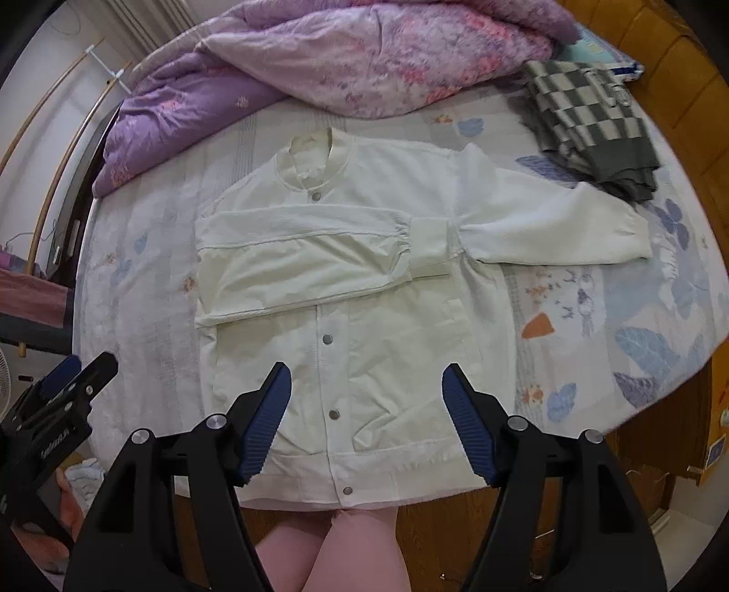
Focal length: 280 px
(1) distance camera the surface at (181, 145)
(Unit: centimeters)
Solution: Roughly 59 cm from the viewpoint.
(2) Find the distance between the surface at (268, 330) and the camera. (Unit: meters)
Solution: About 0.44 m from the camera.
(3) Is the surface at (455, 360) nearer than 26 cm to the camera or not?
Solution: No.
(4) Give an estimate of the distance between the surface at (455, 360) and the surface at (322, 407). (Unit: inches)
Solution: Roughly 8 in.
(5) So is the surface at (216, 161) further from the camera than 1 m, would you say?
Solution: No.
